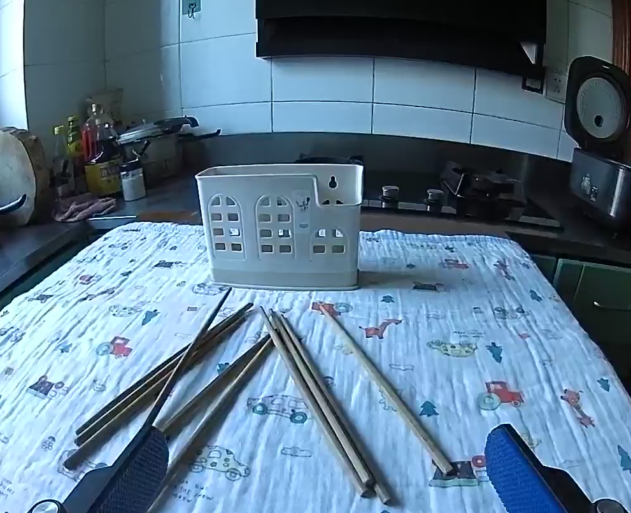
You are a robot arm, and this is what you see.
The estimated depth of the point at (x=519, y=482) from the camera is 0.075 m.
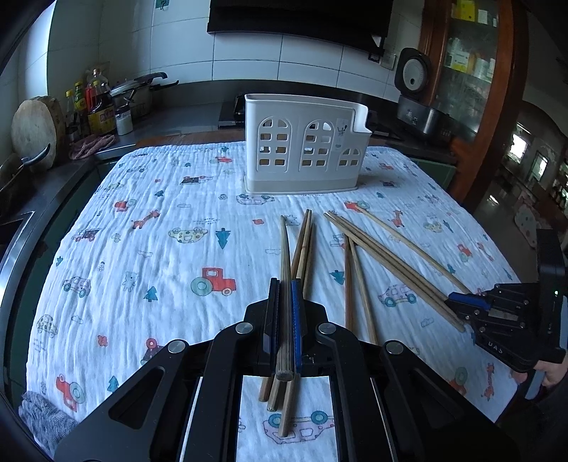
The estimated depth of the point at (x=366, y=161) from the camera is 0.480 m.
